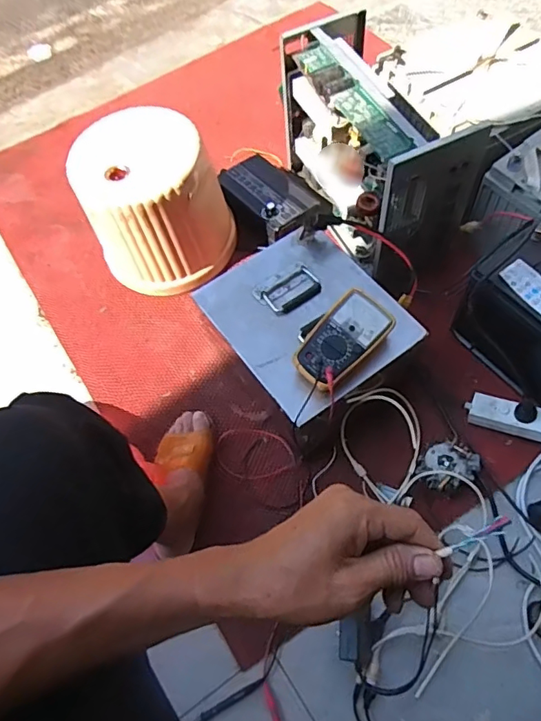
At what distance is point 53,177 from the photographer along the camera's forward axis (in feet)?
4.07

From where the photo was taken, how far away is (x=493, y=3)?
5.051 ft

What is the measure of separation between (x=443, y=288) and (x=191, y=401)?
558mm

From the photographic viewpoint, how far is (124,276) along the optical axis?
1.09 m

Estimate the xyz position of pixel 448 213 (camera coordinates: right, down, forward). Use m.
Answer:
(0.328, -0.271, 0.939)

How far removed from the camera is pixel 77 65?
1590 millimetres

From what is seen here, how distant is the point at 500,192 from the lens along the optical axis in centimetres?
93.8

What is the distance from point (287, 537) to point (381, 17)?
63.83 inches

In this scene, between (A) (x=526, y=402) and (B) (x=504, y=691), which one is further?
(A) (x=526, y=402)

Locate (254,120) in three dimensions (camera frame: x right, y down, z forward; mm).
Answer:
(-44, -694, 1507)

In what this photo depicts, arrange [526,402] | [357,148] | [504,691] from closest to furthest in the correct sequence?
[504,691] → [526,402] → [357,148]

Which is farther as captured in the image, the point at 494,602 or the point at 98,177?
the point at 98,177

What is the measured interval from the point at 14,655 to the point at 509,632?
716mm

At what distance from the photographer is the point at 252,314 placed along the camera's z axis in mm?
864

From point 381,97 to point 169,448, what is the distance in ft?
2.28

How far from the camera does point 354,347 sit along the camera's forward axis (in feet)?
2.53

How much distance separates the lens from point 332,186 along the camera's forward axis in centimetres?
104.3

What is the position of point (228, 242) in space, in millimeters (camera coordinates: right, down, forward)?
(-89, -252, 1106)

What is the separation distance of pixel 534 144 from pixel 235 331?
0.65 m

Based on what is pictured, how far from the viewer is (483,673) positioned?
73.1cm

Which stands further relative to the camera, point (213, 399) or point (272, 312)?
point (213, 399)

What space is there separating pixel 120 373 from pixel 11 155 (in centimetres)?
71.1

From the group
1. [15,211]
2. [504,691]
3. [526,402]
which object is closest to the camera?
[504,691]
